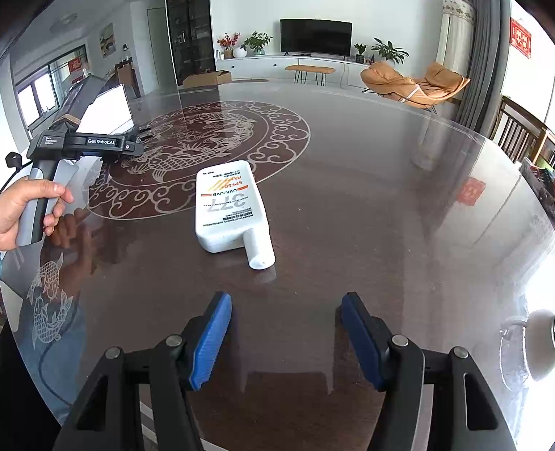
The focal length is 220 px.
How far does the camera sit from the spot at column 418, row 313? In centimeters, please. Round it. Estimated at 12 cm.
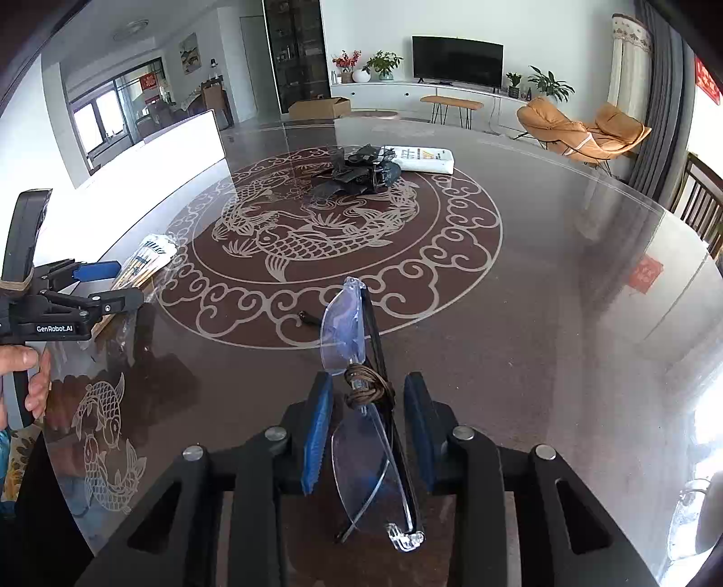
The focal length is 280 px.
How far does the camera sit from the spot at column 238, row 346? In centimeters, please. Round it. Estimated at 15 cm.
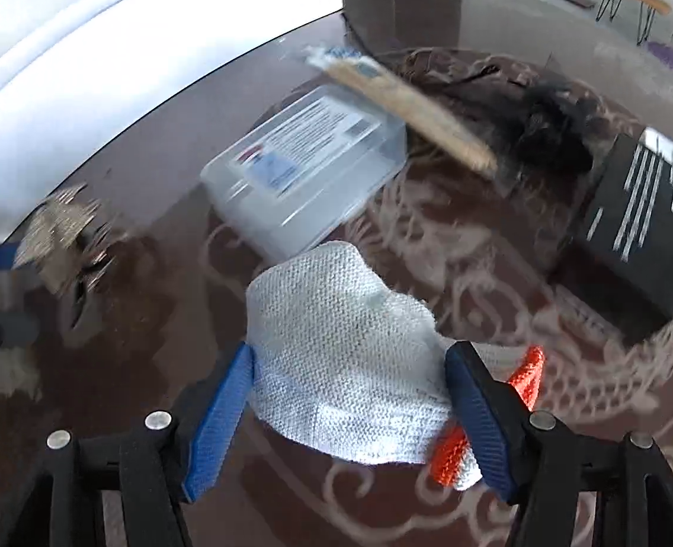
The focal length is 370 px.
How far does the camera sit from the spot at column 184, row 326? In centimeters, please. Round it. Estimated at 16 cm.
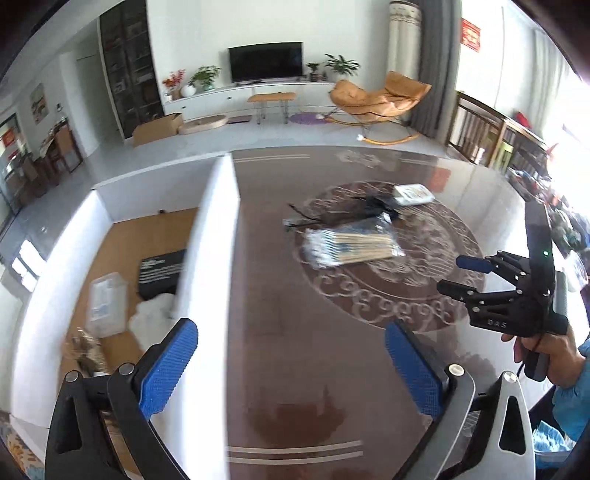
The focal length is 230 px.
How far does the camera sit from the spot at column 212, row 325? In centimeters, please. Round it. Estimated at 21 cm.
